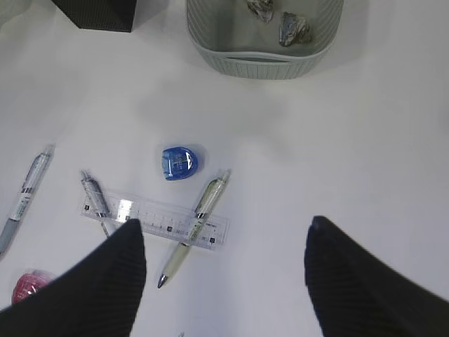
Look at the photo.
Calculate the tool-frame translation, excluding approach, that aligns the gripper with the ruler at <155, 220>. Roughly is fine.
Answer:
You'd move 3 inches to the left and 6 inches down.
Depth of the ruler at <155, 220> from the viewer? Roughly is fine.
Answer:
Somewhere near 16 inches.
